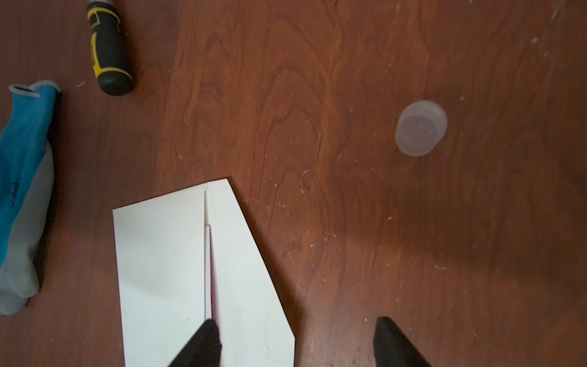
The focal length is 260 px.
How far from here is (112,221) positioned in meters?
0.248

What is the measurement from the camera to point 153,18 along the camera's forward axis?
251 millimetres

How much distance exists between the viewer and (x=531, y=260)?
0.144 metres

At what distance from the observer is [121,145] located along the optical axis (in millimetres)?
252

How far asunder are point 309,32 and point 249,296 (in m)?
0.190

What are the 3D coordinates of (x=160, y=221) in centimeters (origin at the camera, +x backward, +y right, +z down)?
(-22.9, -11.6, 3.1)

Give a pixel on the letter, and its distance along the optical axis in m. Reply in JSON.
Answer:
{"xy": [212, 287], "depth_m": 0.206}

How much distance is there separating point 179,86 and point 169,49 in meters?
0.037

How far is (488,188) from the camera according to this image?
0.501 ft

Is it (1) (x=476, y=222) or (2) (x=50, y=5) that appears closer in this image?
(1) (x=476, y=222)

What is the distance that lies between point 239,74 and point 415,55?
0.132 metres

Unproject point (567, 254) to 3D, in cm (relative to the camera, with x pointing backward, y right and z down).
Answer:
(-13.9, 14.7, 3.6)

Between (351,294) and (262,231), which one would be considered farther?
(262,231)

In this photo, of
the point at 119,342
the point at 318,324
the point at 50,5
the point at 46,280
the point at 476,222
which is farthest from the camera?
the point at 50,5

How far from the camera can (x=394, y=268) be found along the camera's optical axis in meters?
0.166

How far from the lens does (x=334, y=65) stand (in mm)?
189

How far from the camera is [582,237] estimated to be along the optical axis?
5.41 inches

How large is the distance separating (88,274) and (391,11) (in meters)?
0.335
